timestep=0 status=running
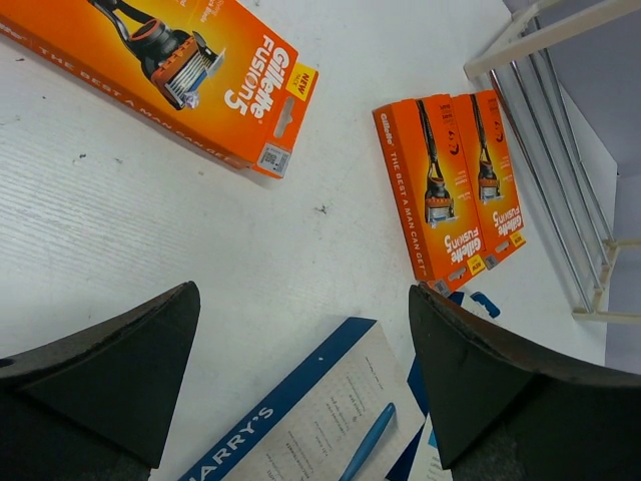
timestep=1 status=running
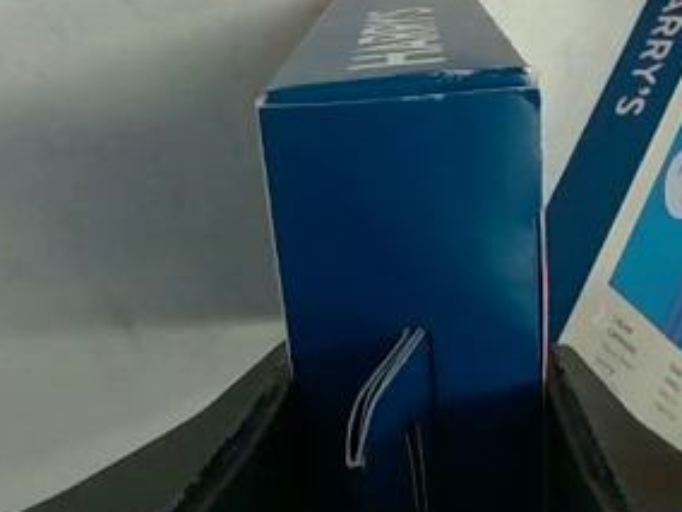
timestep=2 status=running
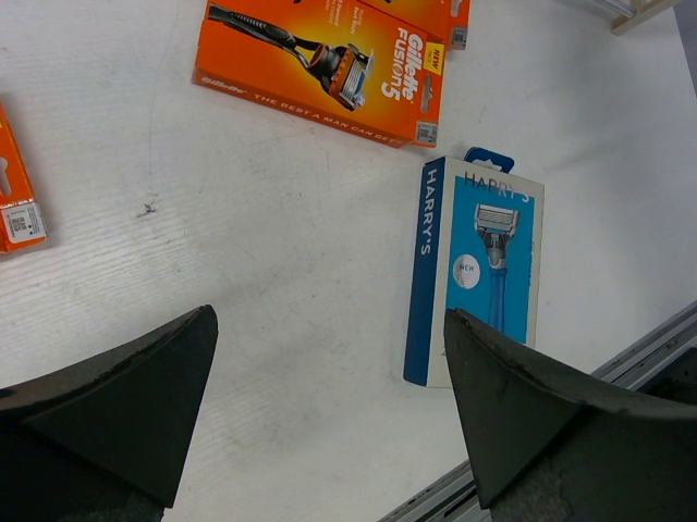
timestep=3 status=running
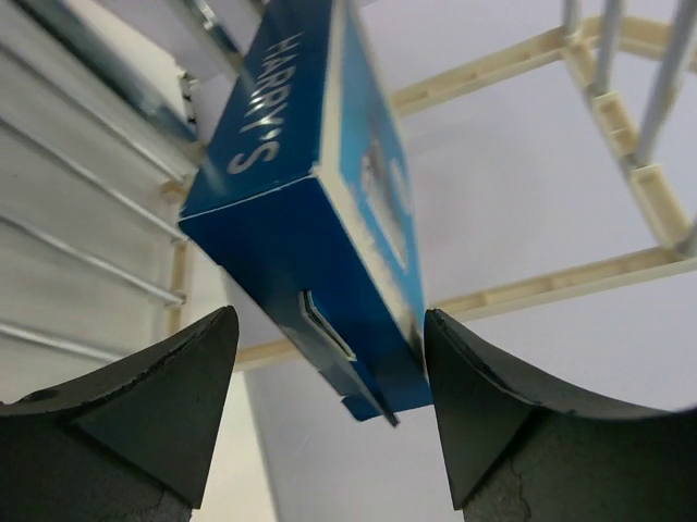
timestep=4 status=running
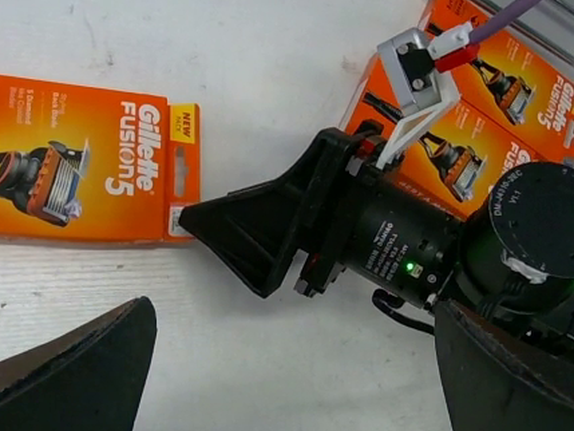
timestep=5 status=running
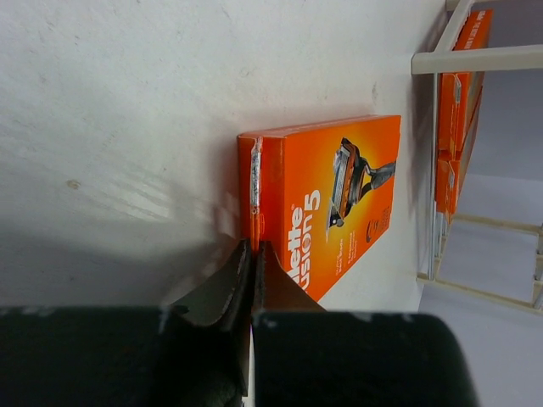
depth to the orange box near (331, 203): 180 millimetres
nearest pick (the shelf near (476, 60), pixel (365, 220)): pixel (365, 220)
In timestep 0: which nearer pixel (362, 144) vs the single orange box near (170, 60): the single orange box near (170, 60)
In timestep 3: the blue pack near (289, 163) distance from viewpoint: 92 millimetres
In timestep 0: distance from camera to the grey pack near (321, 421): 282 millimetres
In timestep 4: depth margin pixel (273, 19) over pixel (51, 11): 62 millimetres
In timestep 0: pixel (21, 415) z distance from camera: 61 millimetres
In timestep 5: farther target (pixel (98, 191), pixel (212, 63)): pixel (212, 63)
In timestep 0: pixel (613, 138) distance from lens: 757 millimetres
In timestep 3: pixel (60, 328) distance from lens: 263 millimetres
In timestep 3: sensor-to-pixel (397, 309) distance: 125 millimetres
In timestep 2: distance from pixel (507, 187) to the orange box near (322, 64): 188 millimetres
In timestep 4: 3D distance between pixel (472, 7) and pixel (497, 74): 67 millimetres
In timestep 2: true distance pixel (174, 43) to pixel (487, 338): 303 millimetres
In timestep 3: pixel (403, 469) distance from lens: 444 millimetres
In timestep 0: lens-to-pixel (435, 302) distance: 119 millimetres
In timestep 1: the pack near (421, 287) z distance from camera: 121 millimetres
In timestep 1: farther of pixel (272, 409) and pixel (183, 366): pixel (183, 366)
